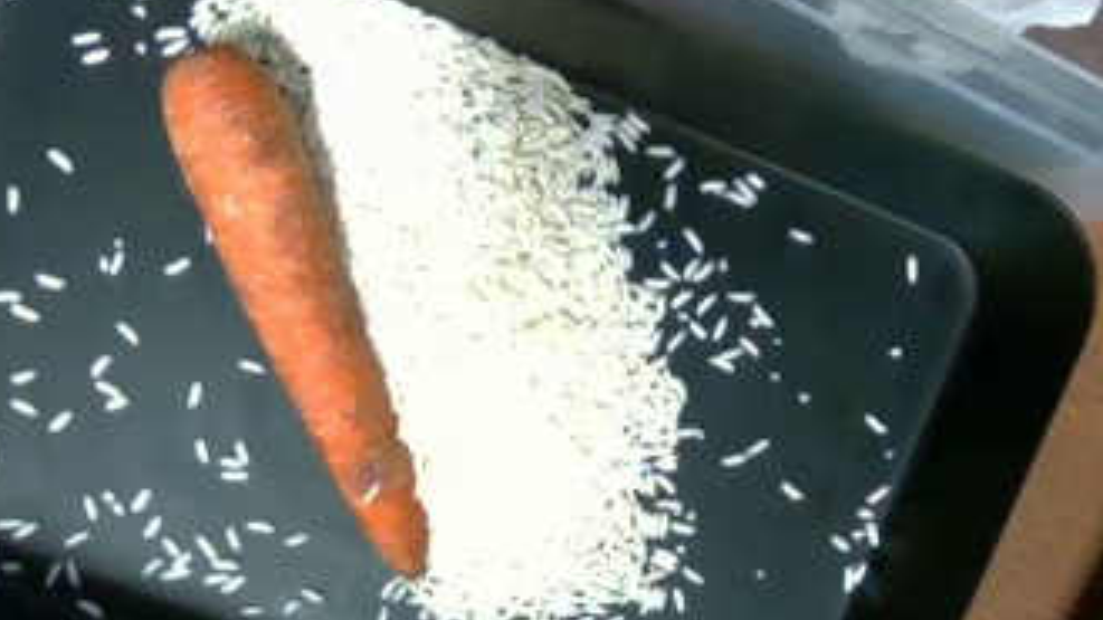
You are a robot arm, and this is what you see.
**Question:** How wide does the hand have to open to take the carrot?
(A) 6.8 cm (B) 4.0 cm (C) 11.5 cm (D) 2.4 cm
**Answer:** (D) 2.4 cm

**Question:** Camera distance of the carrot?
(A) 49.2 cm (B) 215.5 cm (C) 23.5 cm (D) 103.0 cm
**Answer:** (C) 23.5 cm

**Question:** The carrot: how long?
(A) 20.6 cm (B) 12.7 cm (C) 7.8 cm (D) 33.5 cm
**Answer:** (B) 12.7 cm

